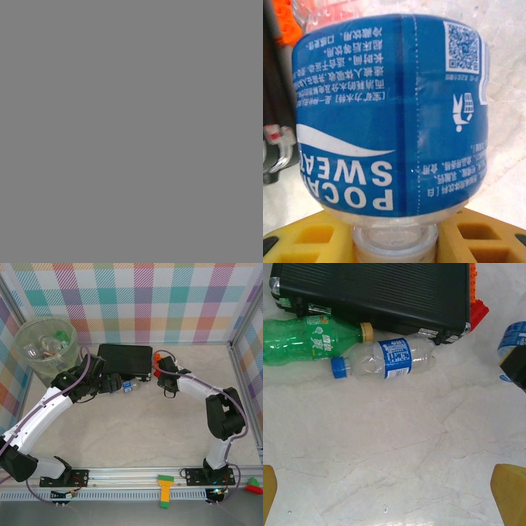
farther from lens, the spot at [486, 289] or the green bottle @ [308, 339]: The spot at [486, 289]
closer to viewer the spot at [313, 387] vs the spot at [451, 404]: The spot at [313, 387]
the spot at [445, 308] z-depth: 34 cm
